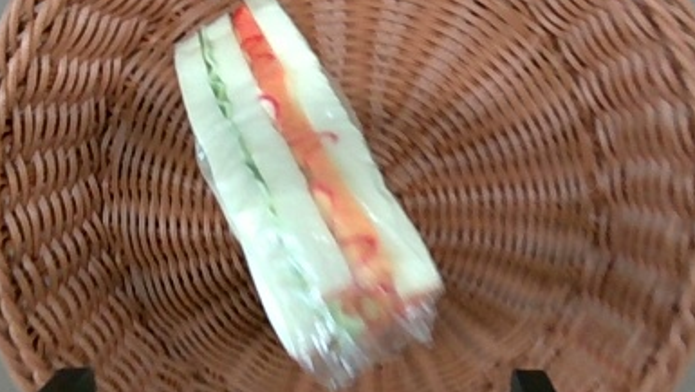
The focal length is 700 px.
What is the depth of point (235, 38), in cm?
26.4
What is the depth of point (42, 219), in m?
0.280
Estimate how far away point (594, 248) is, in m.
0.306
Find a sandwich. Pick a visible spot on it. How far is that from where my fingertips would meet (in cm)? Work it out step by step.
Where the fingertips would meet: pixel (308, 380), depth ≈ 16.3 cm
Sandwich: pixel (304, 185), depth ≈ 21.6 cm
Ahead = object depth - fingertip depth = 21.6 - 16.3 = 5.3 cm
Right of the fingertips ≈ -0.5 cm
Down from the fingertips ≈ -4.3 cm
Straight-line distance = √(ahead² + right² + down²) = √(5.3² + (-0.5)² + (-4.3)²) = 6.8 cm
